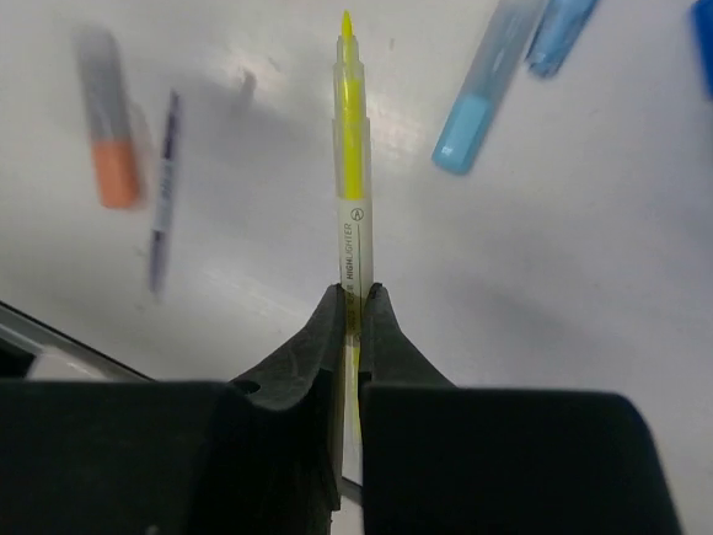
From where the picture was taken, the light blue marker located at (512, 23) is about 27.4 centimetres away.
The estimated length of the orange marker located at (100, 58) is 11.8 centimetres.
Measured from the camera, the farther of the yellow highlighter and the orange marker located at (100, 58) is the orange marker.
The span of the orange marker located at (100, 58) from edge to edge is 2.3 centimetres.
